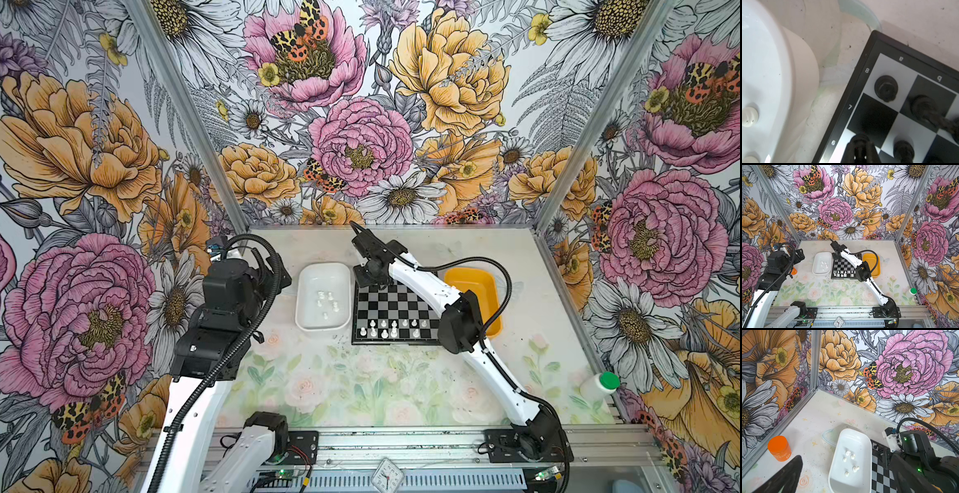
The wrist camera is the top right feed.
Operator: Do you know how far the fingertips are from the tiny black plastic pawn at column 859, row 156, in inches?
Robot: About 0.4 in straight-line.
